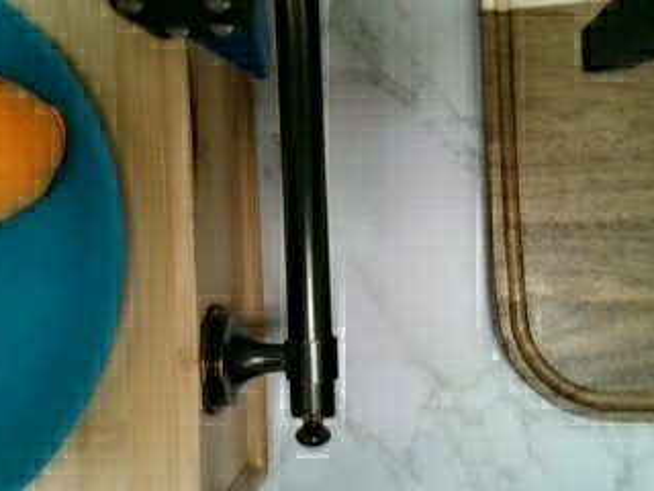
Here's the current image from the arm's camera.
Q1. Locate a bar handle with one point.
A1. 305,205

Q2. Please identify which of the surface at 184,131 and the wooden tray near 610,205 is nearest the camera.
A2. That's the surface at 184,131.

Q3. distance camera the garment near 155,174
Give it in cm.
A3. This photo doesn't show any garment.

